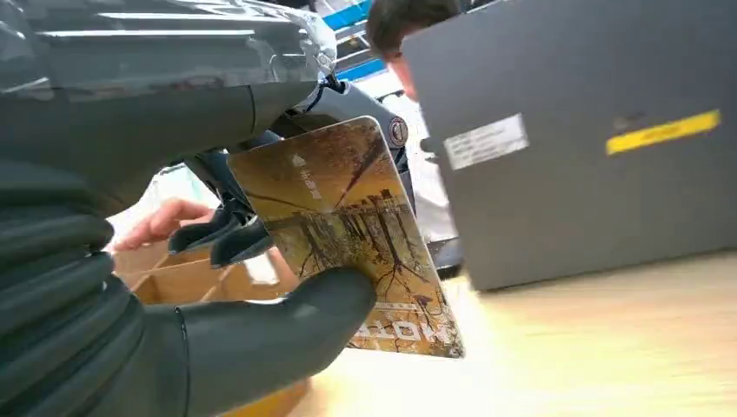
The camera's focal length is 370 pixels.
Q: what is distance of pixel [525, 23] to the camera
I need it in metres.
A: Close to 0.302 metres.
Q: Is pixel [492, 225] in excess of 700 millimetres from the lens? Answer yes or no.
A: No.
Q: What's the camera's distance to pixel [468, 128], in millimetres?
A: 333 millimetres or so.
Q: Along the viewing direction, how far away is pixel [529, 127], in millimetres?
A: It's about 322 millimetres away.
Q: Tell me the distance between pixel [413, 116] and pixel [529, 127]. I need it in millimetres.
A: Best guess: 522 millimetres.
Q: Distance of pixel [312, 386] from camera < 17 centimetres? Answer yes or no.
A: No.
